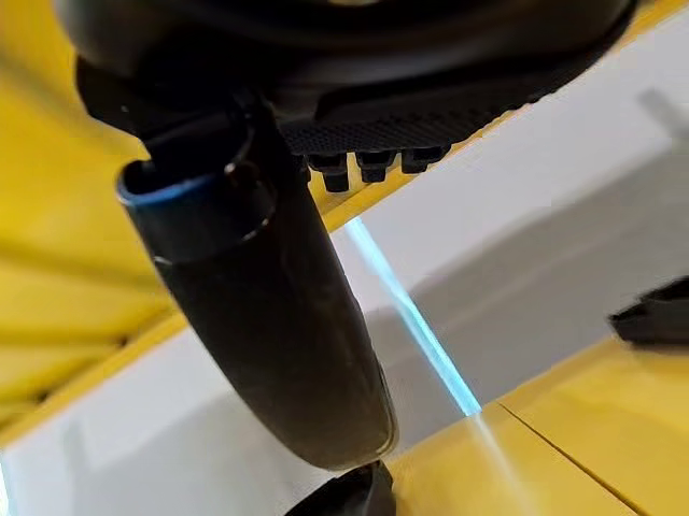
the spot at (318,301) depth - 2.5 in
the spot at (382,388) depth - 3.3 in
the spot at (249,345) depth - 2.3 in
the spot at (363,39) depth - 1.8 in
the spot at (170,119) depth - 1.9 in
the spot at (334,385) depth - 2.7 in
